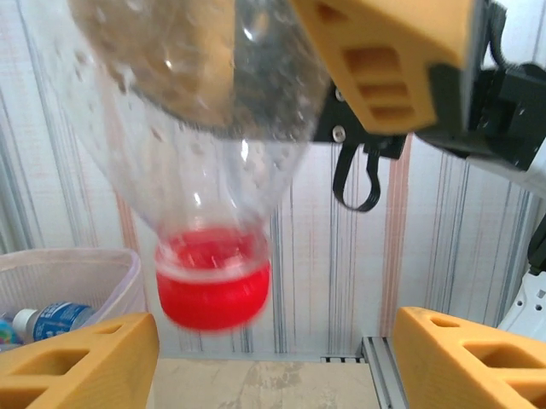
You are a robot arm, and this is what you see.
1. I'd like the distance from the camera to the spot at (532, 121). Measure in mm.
About 198 mm.
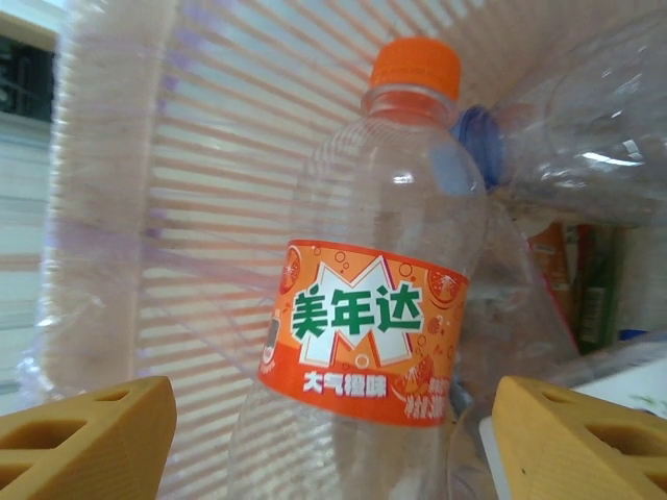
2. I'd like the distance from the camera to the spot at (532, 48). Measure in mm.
About 152 mm.
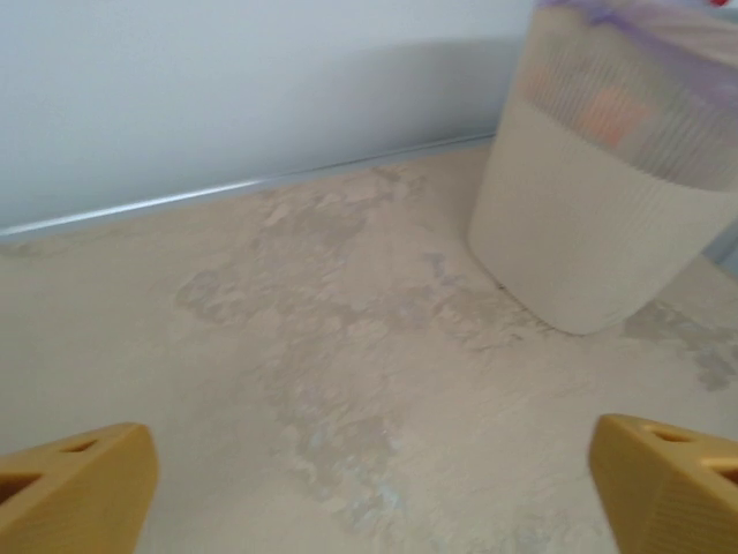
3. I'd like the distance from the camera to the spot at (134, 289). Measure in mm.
About 444 mm.
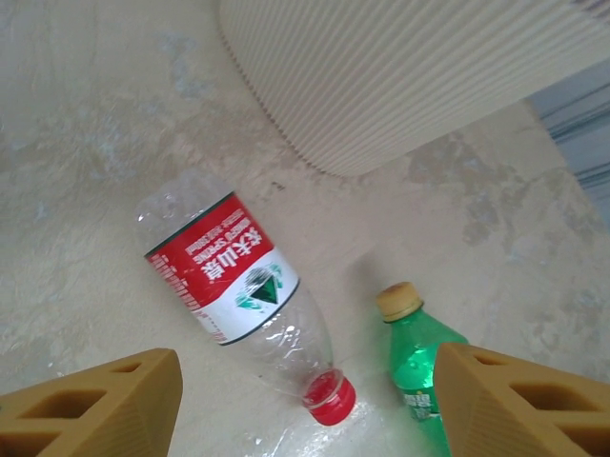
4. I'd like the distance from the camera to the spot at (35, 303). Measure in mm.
About 208 mm.
